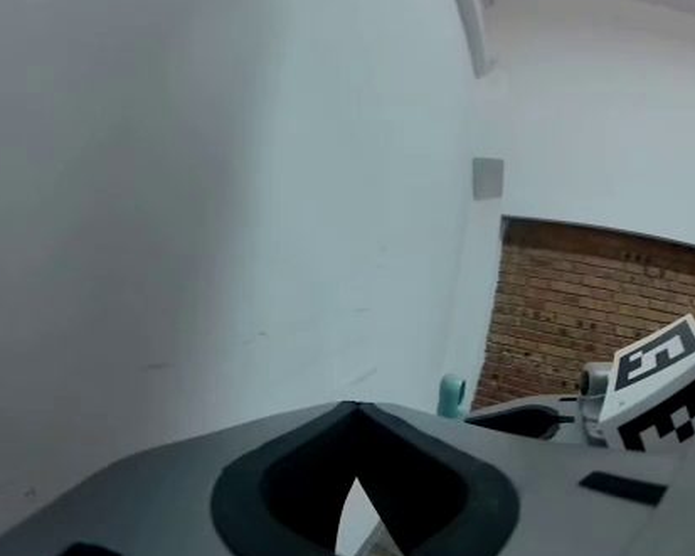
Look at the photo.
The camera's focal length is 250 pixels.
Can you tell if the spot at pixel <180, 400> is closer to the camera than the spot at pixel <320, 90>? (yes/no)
Yes.

